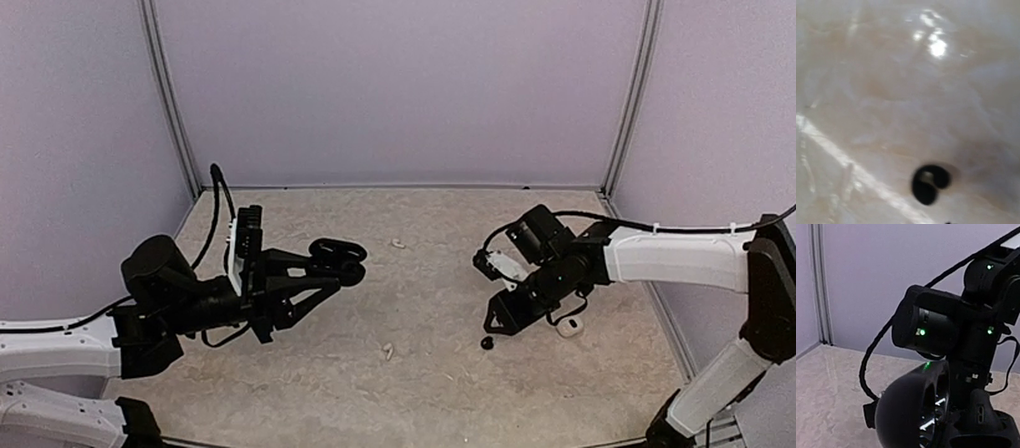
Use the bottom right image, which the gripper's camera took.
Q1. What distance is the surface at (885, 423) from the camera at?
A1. Approximately 7.0 cm.

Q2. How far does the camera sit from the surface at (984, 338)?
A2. The surface at (984, 338) sits about 36.2 cm away.

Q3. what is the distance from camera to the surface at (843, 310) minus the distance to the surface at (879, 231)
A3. I'd say 13.8 cm.

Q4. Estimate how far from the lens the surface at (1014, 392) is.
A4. The camera is 65.2 cm from the surface at (1014, 392).

